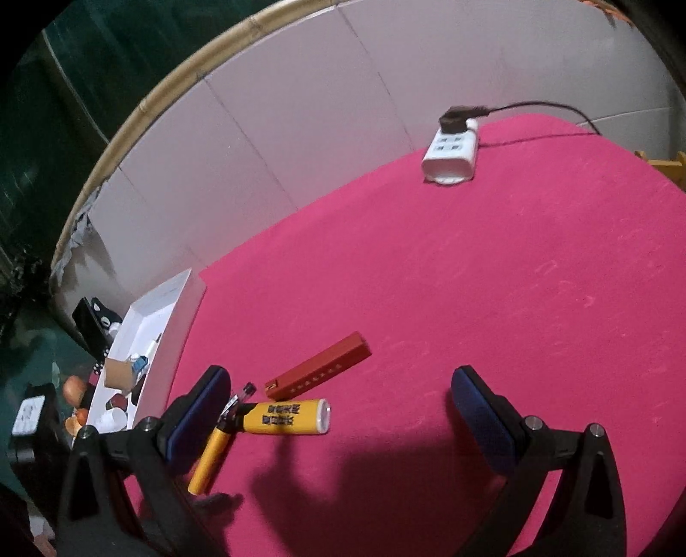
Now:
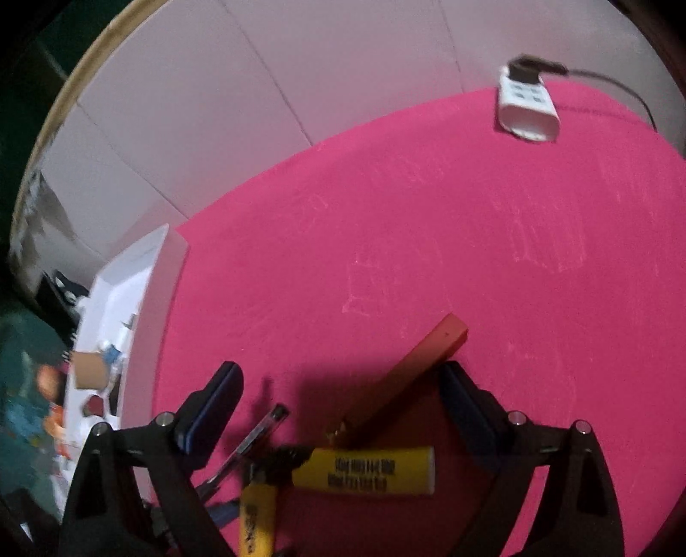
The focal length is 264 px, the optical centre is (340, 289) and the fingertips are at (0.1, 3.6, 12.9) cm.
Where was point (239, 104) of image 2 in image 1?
[239, 179]
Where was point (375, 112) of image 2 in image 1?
[343, 179]
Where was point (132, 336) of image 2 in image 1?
[156, 350]
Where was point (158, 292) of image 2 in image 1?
[180, 319]
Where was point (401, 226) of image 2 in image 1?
[336, 268]
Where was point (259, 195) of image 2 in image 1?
[256, 249]
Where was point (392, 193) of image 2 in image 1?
[336, 244]
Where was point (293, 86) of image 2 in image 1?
[278, 165]
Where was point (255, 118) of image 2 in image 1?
[252, 190]
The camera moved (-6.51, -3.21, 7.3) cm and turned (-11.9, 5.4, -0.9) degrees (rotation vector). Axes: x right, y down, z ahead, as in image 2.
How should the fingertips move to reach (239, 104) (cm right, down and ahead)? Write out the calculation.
Same point in image 1: (239, 179)
Lens distortion: too large to triangulate
Depth ≈ 20.8 cm
Right of the camera ≈ -10.4 cm
Down from the camera ≈ -19.1 cm
Offset = (right, down, depth) - fingertips = (-10.4, -19.1, 20.8) - (0.1, 3.6, 12.9) = (-10.5, -22.7, 7.9) cm
Would closing now pinch that exact spot? no
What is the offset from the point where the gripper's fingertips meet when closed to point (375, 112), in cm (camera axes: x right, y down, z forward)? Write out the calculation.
Same point in image 1: (343, 179)
Lens distortion: too large to triangulate
Depth ≈ 23.9 cm
Right of the camera ≈ 3.9 cm
Down from the camera ≈ -19.3 cm
Offset = (right, down, depth) - fingertips = (3.9, -19.3, 23.9) - (0.1, 3.6, 12.9) = (3.8, -22.9, 11.0) cm
Would closing now pinch that exact spot? no
